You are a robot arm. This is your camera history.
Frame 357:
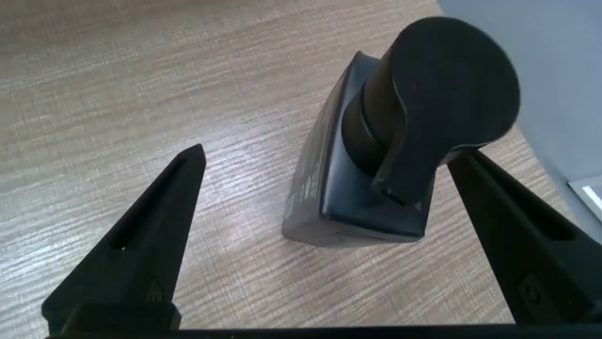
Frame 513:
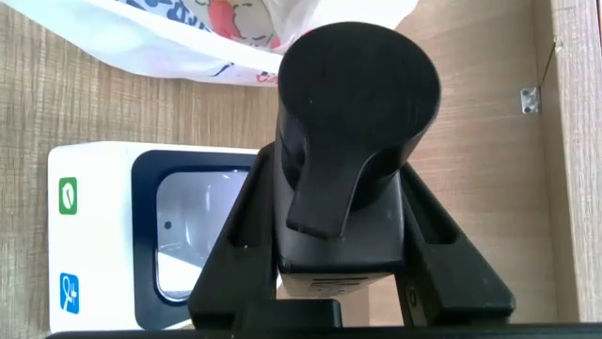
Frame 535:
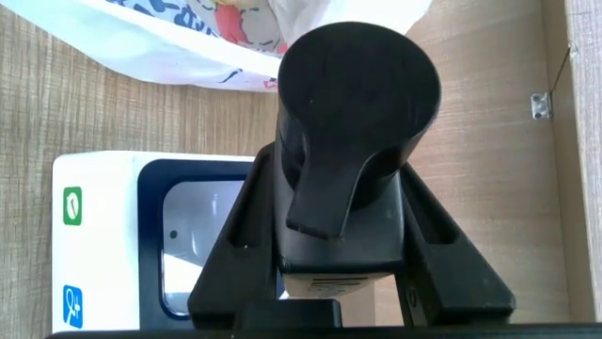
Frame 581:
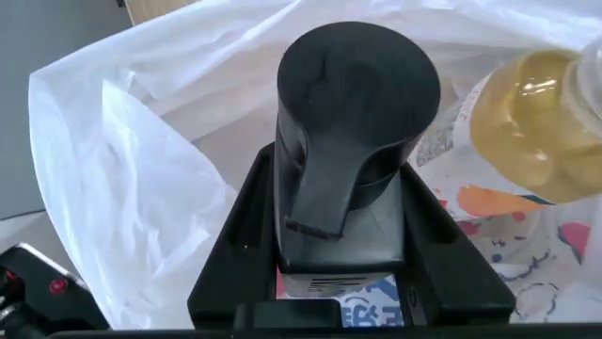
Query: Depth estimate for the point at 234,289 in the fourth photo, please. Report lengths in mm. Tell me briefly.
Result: I'd estimate 70 millimeters.
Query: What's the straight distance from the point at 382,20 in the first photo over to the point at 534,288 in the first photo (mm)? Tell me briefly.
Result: My estimate is 214 millimeters.
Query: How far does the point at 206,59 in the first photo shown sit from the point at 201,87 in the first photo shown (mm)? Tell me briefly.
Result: ~20 millimeters
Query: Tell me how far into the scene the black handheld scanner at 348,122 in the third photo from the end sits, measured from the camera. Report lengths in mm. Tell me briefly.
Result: Roughly 62 millimeters.
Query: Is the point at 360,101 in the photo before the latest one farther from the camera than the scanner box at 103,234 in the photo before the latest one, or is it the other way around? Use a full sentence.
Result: It would be the scanner box at 103,234 in the photo before the latest one.
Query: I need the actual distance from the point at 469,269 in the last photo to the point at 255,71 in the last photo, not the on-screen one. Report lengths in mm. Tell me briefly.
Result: Around 150 millimeters, point to point.
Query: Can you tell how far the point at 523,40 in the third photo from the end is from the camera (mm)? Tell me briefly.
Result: Looks like 383 millimeters.
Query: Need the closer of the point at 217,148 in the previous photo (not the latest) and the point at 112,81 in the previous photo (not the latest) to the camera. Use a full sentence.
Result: The point at 112,81 in the previous photo (not the latest) is in front.
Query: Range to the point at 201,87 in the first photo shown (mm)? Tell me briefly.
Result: Estimated at 191 millimeters.
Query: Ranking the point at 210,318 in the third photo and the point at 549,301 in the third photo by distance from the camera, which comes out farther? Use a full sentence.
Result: The point at 549,301 in the third photo is more distant.
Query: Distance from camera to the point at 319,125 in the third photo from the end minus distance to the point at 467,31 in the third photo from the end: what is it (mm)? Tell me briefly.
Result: Depth difference is -353 millimeters.
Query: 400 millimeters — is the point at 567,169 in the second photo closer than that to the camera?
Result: yes
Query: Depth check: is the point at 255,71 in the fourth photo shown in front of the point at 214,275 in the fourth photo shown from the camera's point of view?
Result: no
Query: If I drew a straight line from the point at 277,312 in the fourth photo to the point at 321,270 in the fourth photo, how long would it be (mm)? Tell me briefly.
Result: That's roughly 18 millimeters.
